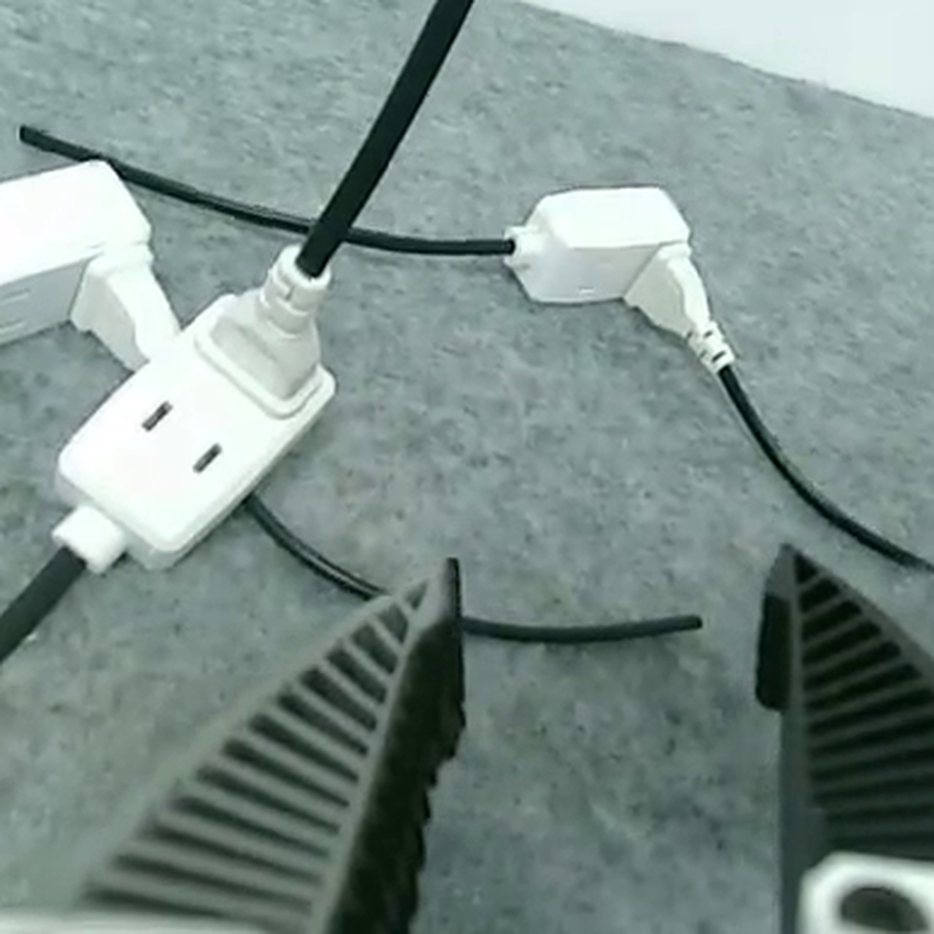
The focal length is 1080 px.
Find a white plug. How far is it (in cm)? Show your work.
Pixel: (225, 397)
Endpoints: (72, 551), (318, 305)
Span in pixels = √((318 − 72)² + (551 − 305)²) = 348 px
True span ≈ 6.3 cm
Distance = focal length × true span / span in pixels = 1080 × 6.3 / 348 = 19.6 cm
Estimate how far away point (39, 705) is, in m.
0.184
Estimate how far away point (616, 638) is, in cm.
24.5
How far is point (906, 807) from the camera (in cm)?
8.2
